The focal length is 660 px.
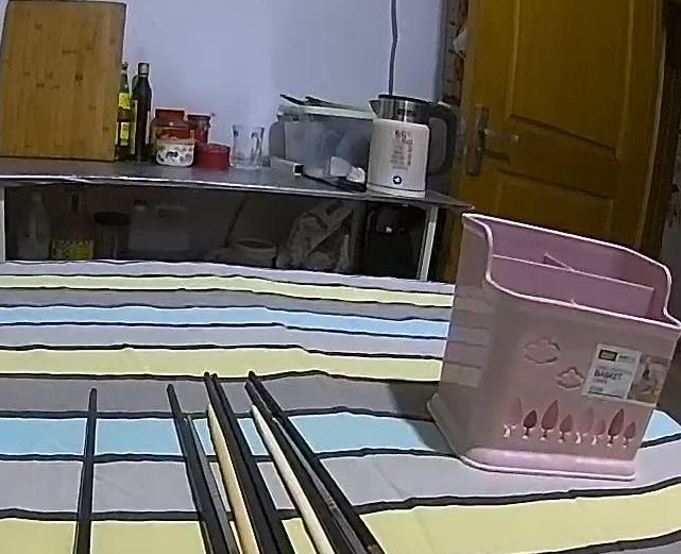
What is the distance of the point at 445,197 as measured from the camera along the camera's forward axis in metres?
1.66

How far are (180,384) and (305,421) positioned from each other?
0.296ft

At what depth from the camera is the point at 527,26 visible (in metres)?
1.71

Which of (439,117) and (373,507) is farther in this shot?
(439,117)

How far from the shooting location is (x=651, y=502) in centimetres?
39.1

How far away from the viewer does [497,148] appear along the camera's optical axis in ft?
5.77

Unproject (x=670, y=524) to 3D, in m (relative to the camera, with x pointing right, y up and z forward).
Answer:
(0.227, -0.140, 0.368)

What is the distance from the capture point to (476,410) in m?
0.40

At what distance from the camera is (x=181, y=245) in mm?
1705

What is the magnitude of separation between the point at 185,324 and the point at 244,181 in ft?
3.22

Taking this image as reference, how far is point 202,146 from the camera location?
1.69 m

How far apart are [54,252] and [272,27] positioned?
2.900 ft

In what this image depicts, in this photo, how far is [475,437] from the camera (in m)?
0.40

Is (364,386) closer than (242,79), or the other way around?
(364,386)

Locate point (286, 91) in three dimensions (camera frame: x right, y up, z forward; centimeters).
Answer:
(-13.1, 53.5, 184.7)

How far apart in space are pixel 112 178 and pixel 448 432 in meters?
1.05

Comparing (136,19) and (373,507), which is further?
(136,19)
